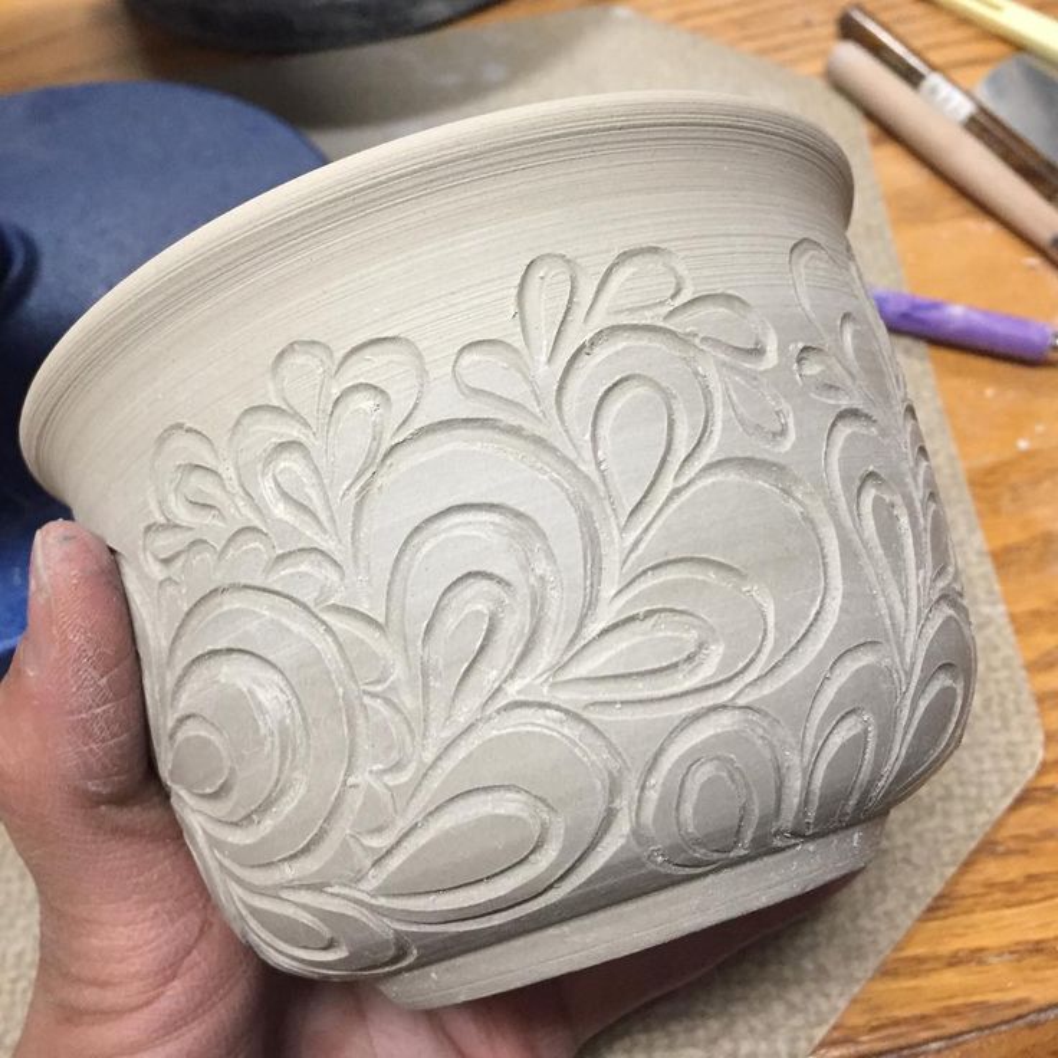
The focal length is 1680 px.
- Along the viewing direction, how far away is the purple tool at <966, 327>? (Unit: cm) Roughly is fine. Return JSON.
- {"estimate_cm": 39}
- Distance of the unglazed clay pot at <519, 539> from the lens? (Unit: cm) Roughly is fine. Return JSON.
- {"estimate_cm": 22}
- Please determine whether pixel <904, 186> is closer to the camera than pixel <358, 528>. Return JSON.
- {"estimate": false}
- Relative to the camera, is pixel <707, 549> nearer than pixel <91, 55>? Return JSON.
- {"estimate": true}
